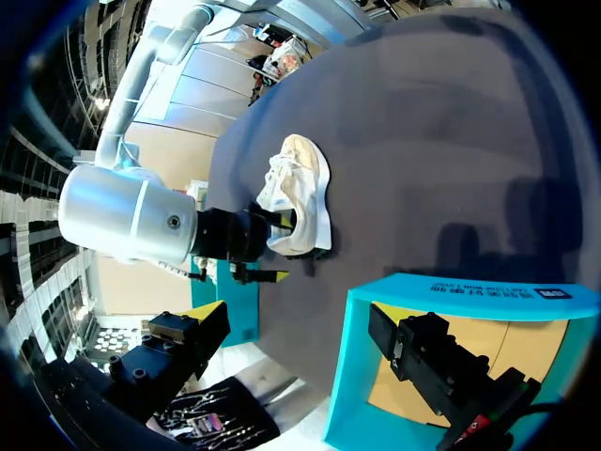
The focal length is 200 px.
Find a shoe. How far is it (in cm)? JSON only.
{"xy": [300, 194], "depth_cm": 36.3}
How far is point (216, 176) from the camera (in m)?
0.982
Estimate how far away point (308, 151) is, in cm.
39.6
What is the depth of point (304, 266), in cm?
45.1
